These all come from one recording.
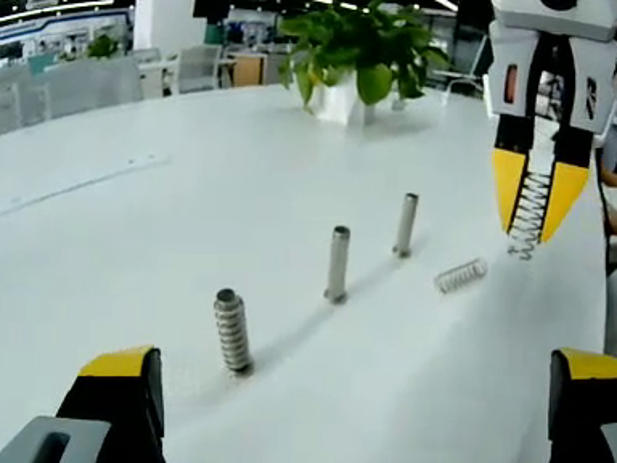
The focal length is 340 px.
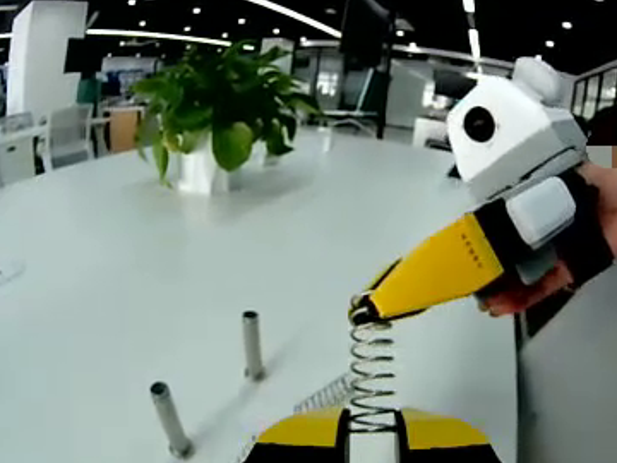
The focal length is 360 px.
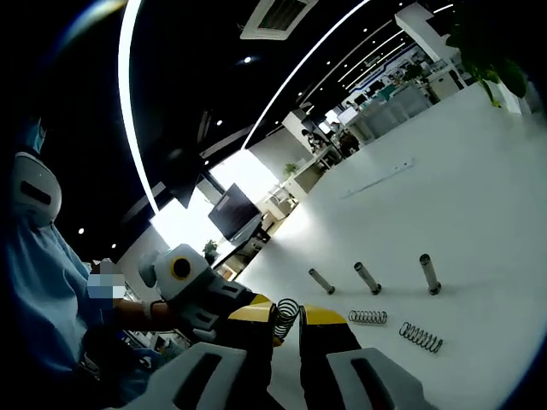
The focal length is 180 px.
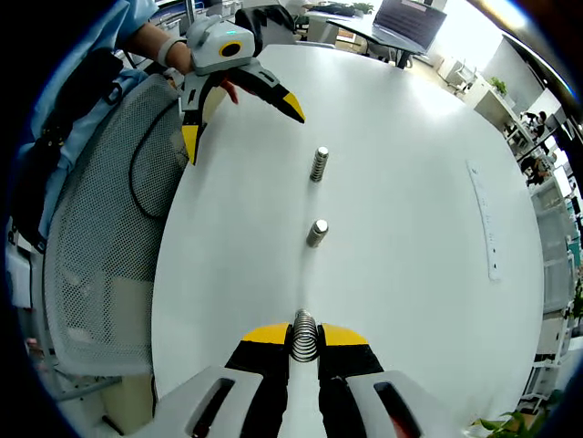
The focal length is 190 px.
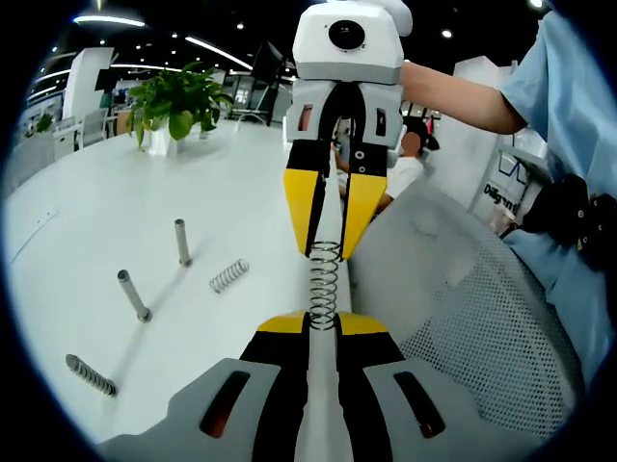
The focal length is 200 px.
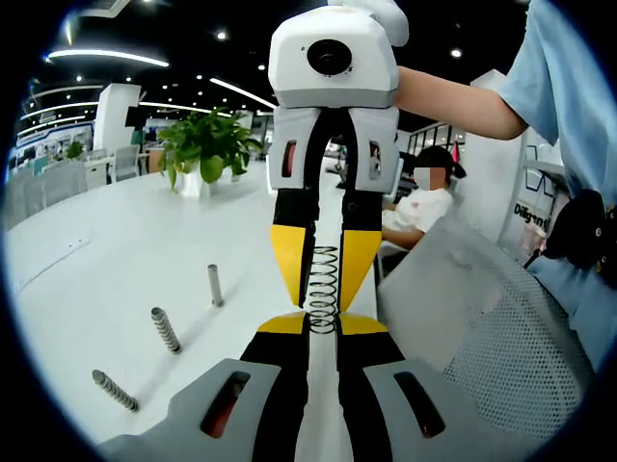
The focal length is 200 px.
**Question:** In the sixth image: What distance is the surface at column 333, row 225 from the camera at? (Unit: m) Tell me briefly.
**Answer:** Roughly 0.55 metres.

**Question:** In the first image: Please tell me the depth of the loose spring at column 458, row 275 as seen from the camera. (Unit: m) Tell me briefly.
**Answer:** 0.26 metres or so.

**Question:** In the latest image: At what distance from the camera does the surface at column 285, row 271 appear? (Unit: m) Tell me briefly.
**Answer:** About 0.11 metres.

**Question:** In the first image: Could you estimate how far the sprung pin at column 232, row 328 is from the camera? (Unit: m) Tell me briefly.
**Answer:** 0.16 metres, roughly.

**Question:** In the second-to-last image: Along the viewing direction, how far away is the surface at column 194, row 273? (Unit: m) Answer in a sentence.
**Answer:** The depth is 0.20 metres.

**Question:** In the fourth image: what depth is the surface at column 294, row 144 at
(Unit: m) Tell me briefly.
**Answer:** About 0.27 metres from the camera.

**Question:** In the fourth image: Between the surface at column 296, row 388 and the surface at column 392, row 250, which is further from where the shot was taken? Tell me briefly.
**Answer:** Farther: the surface at column 392, row 250

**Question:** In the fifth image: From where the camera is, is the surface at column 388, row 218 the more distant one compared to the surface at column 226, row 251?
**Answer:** Yes

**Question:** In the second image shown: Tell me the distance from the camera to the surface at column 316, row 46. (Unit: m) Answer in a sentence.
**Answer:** It's roughly 5.98 metres from the lens.

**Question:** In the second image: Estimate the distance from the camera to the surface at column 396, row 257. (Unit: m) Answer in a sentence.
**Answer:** The surface at column 396, row 257 sits about 0.48 metres away.

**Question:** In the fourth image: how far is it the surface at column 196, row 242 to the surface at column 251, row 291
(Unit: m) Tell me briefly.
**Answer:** Approximately 0.10 metres.

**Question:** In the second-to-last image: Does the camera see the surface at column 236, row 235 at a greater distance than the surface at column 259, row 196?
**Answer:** No

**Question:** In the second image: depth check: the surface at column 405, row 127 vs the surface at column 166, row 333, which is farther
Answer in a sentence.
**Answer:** My answer is the surface at column 405, row 127.

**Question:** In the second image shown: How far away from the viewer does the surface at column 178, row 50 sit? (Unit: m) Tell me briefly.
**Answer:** Close to 5.65 metres.

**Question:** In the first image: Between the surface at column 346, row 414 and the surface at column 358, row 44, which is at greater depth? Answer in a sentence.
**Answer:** The farther one is the surface at column 358, row 44.

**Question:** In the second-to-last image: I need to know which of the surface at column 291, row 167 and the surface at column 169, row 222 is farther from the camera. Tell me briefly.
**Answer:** The surface at column 169, row 222.

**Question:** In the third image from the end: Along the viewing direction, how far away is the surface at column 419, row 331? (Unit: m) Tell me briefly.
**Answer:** Maybe 0.21 metres.

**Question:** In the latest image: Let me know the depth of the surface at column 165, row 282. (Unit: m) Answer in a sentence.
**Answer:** It's 0.23 metres away.

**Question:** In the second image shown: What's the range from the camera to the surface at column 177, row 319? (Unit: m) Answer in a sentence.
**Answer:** The surface at column 177, row 319 sits about 0.32 metres away.

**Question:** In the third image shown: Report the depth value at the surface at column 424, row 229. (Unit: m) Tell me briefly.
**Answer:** Looks like 0.22 metres.

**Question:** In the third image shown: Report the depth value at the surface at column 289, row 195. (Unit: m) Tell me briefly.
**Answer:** Somewhere near 4.66 metres.

